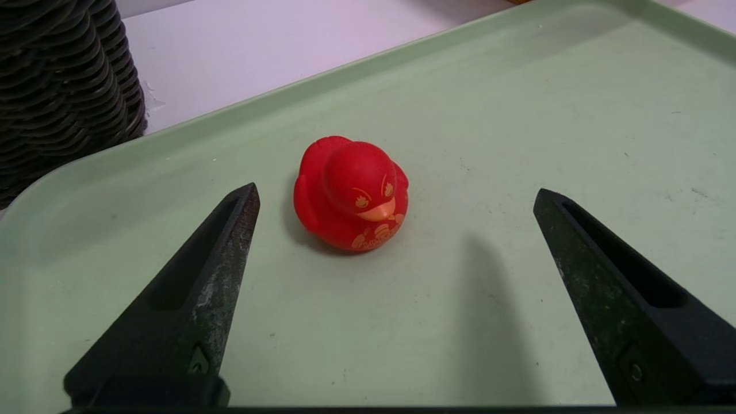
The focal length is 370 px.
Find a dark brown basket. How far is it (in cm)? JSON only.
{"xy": [72, 111], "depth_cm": 15.1}
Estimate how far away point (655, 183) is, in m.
0.17
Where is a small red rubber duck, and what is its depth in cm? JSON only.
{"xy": [351, 196], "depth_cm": 12.4}
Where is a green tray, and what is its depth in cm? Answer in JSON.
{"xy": [568, 96], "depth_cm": 20.4}
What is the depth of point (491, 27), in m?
0.24
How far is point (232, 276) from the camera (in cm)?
9.5
